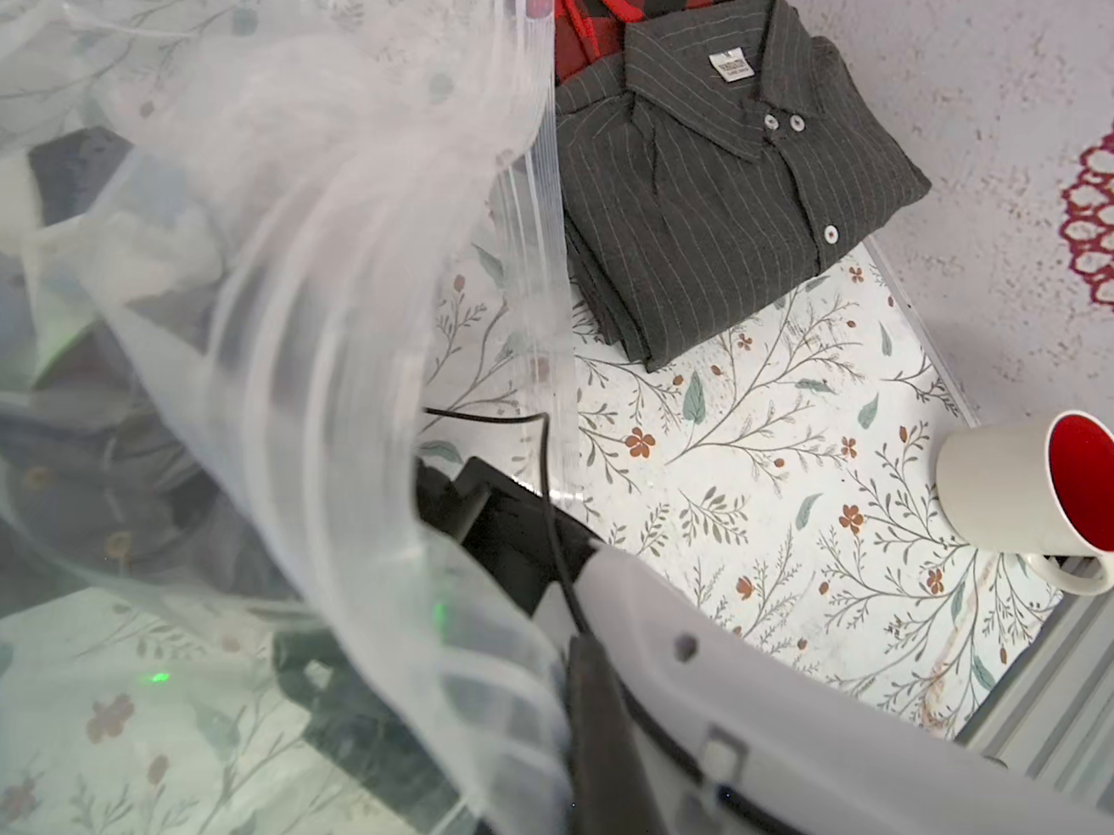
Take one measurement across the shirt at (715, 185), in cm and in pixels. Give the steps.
Real size ≈ 18.2 cm
Opposite edges: (623, 53), (788, 290)
Apparent size = √((788 − 623)² + (290 − 53)²) = 289 px
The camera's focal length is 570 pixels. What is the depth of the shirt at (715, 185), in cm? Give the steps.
Depth = focal length × real size / apparent size = 570 × 18.2 / 289 = 35.9 cm
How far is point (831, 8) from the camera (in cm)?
49.3
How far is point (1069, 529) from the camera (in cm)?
34.7
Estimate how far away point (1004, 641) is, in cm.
41.3
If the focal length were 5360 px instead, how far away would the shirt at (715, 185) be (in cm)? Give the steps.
Depth = focal length × real size / apparent size = 5360 × 18.2 / 289 = 337.6 cm
